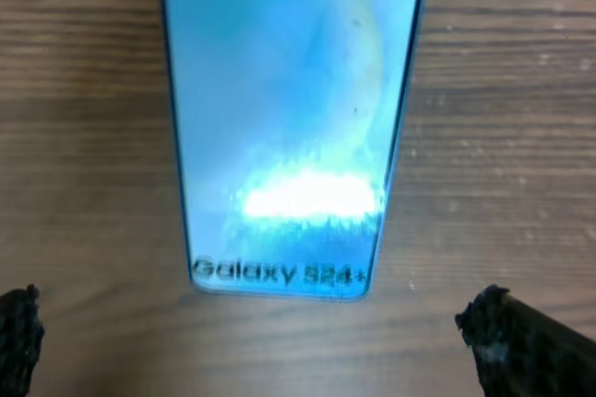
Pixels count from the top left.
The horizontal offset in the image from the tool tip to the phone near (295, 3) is 17 millimetres right.
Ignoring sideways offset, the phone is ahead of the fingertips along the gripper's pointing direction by 57 millimetres.
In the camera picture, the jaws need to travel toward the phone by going up.
